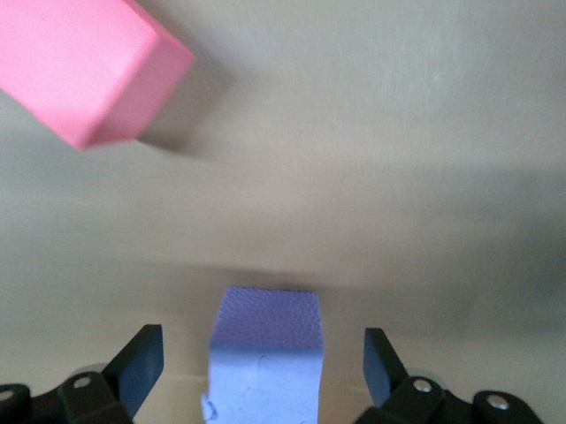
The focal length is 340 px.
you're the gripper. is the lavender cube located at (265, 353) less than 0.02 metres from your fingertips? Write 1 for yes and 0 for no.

1

